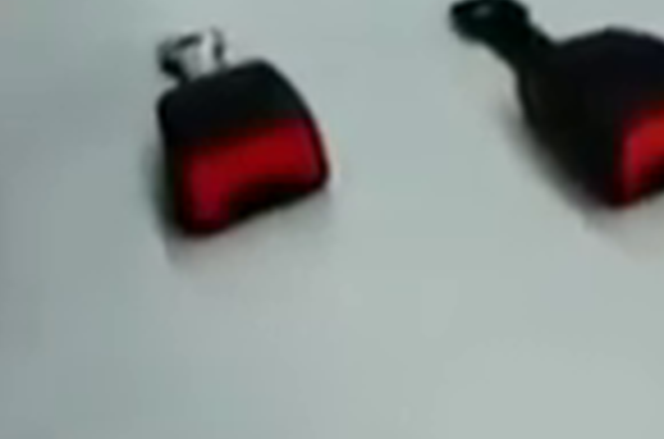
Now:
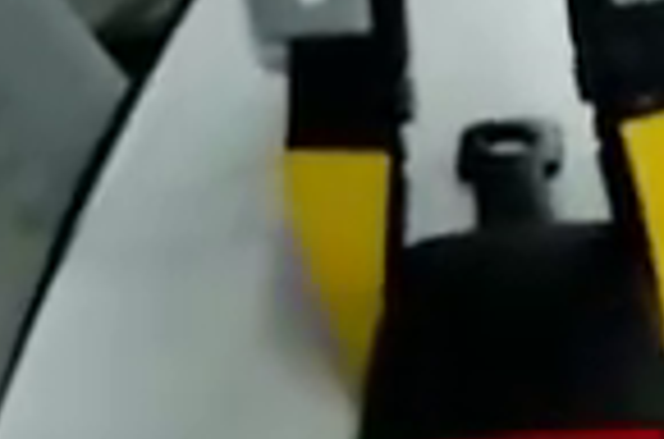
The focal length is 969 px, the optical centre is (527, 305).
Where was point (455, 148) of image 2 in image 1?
[156, 57]
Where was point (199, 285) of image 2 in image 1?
[22, 165]
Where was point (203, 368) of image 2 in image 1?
[44, 198]
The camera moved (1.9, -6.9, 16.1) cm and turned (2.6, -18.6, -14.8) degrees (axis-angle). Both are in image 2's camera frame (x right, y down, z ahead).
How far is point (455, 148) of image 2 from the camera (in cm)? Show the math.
In image 1: (156, 57)
Lens distortion: too large to triangulate
Depth by eye ≈ 27.1 cm
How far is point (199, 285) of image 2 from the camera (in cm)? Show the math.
In image 1: (22, 165)
Lens distortion: too large to triangulate
Depth by eye ≈ 23.2 cm
